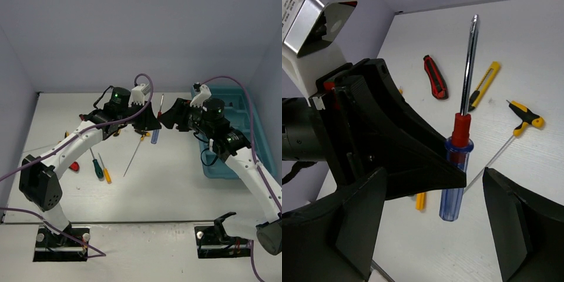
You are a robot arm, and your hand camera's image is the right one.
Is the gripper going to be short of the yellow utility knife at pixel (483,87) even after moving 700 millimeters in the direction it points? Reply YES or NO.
NO

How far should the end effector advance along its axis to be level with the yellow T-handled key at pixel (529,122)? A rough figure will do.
222 millimeters from the fingertips.

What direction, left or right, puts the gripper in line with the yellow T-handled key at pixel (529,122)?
Right!

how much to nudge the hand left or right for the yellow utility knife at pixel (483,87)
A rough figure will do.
From here, 105 millimeters right.

